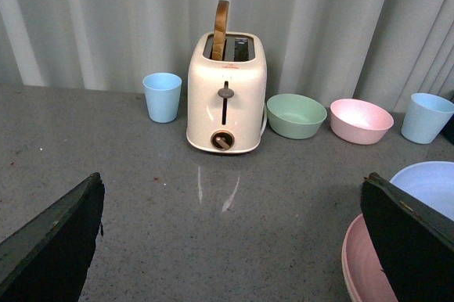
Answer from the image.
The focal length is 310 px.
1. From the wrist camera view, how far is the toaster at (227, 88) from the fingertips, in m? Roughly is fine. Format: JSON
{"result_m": 0.37}
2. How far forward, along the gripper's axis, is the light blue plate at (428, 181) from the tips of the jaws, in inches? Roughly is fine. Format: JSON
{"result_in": 10}
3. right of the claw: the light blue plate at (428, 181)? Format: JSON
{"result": true}
